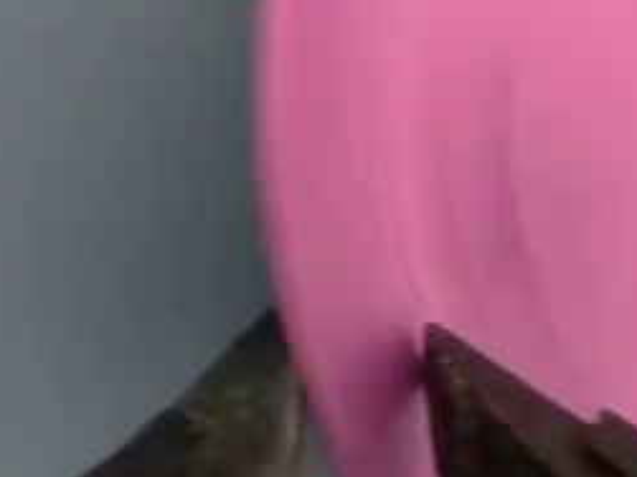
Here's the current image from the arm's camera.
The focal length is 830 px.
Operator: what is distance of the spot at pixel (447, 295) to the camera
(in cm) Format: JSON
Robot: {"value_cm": 12}
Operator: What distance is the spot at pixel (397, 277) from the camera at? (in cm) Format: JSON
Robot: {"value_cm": 11}
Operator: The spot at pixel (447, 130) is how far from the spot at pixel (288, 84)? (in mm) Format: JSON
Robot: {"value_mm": 27}
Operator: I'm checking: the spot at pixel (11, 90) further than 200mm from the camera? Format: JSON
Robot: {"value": false}
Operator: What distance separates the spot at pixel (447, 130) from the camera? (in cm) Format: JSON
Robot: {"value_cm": 11}
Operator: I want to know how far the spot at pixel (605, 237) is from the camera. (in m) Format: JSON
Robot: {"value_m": 0.12}
